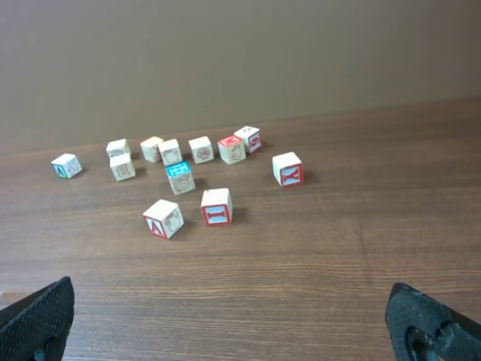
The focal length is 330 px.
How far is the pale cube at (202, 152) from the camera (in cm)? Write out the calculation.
Real size ≈ 3.9 cm
Edges: (198, 138), (205, 162)
Size in pixels = √((205 - 198)² + (162 - 138)²) = 25 px
Depth = focal length · real size / size in pixels = 330 · 3.9 / 25 = 51.5 cm
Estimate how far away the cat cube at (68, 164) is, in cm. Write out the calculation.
Real size ≈ 4.0 cm
Edges: (55, 171), (78, 160)
Size in pixels = √((78 - 55)² + (171 - 160)²) = 25 px
Depth = focal length · real size / size in pixels = 330 · 4.0 / 25 = 52.8 cm
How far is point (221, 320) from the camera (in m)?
0.270
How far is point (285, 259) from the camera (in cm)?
31.3
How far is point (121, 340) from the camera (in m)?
0.270
